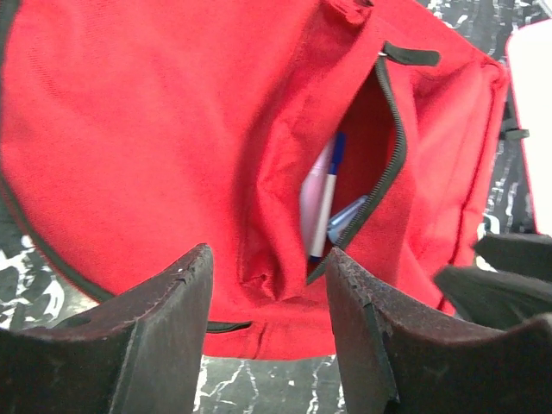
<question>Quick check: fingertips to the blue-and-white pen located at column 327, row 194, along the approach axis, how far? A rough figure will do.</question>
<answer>~0.09m</answer>
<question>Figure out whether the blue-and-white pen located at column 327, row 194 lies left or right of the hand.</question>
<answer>right</answer>
